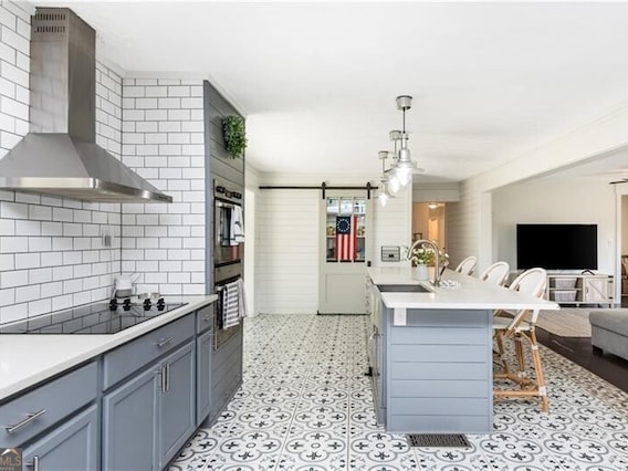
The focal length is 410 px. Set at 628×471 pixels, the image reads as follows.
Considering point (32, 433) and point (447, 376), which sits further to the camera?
point (447, 376)

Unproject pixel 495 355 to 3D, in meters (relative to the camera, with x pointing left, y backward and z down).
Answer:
(-2.05, -4.70, 1.36)

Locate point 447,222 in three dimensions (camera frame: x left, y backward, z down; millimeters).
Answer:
(-3103, -9677, -296)

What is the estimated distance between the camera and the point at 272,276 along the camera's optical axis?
745 centimetres

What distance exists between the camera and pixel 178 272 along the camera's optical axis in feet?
9.68

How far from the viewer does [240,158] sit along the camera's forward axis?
380cm

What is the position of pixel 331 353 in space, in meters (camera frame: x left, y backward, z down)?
(-0.20, -4.85, 1.38)

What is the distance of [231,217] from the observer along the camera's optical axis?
3.36 metres

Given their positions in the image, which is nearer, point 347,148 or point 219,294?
point 219,294

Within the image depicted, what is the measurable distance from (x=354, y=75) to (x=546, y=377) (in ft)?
11.0

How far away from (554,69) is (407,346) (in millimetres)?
2151

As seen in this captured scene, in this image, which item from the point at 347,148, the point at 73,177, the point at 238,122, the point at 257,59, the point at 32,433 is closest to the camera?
the point at 32,433

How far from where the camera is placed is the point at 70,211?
241 cm

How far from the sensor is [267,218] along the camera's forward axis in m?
7.41

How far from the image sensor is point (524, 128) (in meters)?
4.35

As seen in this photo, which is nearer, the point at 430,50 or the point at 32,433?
the point at 32,433

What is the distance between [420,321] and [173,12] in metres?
2.39

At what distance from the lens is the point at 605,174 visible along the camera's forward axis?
7426 millimetres

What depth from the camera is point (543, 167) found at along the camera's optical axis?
16.4ft

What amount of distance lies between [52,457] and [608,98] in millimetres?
4271

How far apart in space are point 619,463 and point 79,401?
9.71 ft

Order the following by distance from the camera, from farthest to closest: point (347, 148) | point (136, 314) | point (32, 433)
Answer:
point (347, 148), point (136, 314), point (32, 433)

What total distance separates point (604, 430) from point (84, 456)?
10.6 ft
